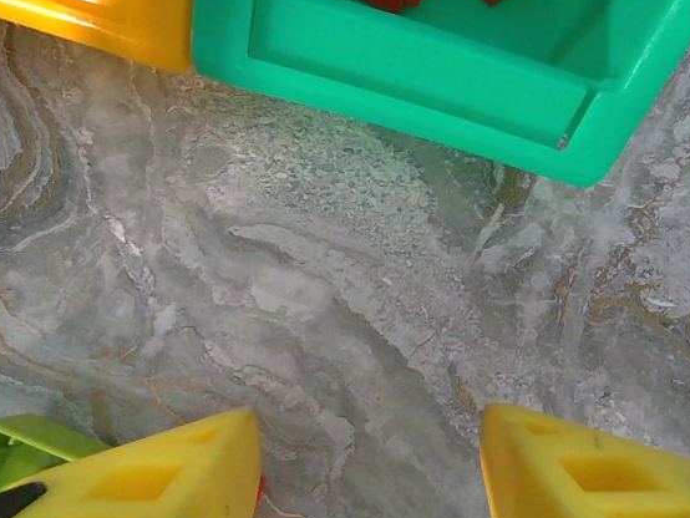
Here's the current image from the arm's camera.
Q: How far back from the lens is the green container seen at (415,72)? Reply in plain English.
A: The camera sees the green container seen at (415,72) at a depth of 12.6 cm.
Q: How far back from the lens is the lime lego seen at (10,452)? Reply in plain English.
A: The camera sees the lime lego seen at (10,452) at a depth of 12.4 cm.
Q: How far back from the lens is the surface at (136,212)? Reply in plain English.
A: The camera sees the surface at (136,212) at a depth of 15.4 cm.
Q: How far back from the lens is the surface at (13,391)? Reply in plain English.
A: The camera sees the surface at (13,391) at a depth of 14.1 cm.
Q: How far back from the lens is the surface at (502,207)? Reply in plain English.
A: The camera sees the surface at (502,207) at a depth of 16.3 cm.
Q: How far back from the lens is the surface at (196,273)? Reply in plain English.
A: The camera sees the surface at (196,273) at a depth of 15.1 cm.
